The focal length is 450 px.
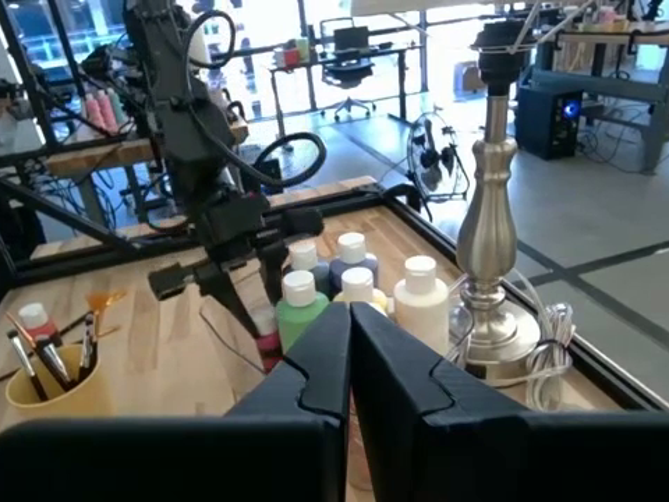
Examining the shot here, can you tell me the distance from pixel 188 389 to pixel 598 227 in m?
2.470

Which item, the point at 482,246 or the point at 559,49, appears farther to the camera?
the point at 559,49

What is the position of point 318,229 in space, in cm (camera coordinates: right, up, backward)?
(-1.8, 2.3, -48.3)

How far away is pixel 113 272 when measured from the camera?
79.5 cm

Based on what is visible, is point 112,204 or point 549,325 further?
point 112,204

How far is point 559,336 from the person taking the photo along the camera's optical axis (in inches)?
18.81

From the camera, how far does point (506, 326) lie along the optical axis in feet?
1.610

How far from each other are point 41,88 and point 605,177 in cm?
314.5

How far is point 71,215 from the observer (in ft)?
2.490

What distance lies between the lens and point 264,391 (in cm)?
6.4

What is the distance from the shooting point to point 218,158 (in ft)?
1.328

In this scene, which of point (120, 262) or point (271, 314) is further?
point (120, 262)

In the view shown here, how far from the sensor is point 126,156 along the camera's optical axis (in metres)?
1.606

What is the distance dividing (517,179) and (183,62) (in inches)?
121.63

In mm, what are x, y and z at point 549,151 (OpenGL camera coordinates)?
(1504, 698, -3238)

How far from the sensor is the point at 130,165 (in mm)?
1642

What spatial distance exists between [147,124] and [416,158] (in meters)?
1.507
